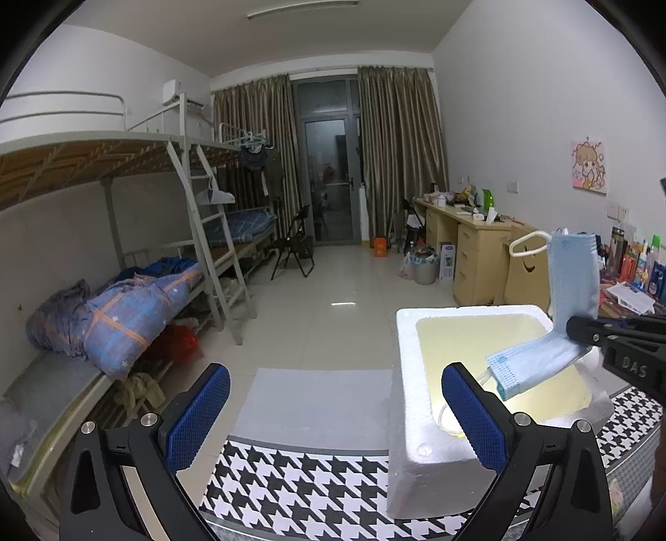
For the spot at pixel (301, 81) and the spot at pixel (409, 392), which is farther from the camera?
the spot at pixel (301, 81)
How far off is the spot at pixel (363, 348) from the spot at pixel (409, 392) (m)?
1.52m
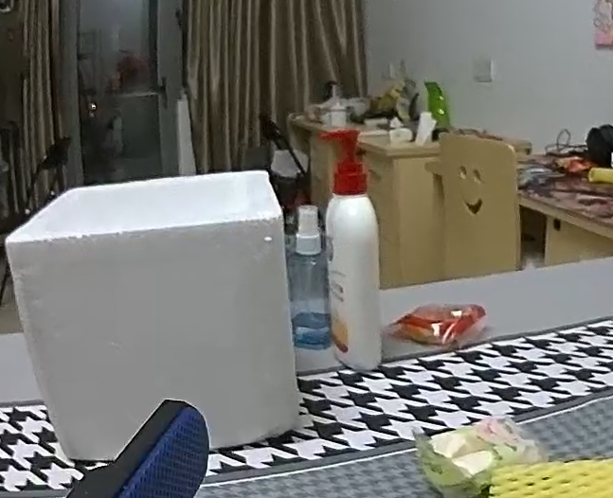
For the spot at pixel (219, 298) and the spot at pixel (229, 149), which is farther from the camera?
the spot at pixel (229, 149)
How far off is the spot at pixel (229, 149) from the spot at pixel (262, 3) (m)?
1.00m
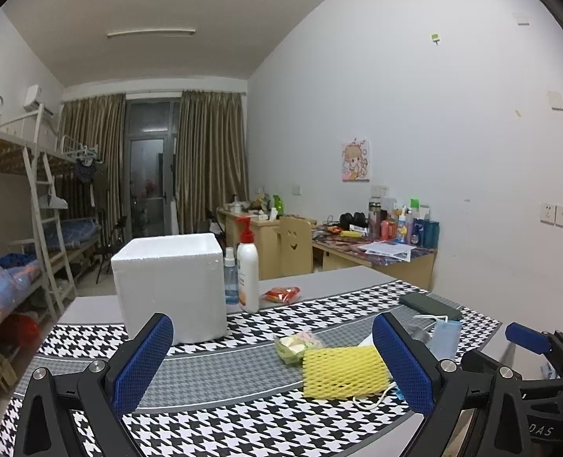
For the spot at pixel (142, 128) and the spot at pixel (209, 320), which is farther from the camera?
the spot at pixel (142, 128)
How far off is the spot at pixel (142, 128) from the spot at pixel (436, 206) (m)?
4.12m
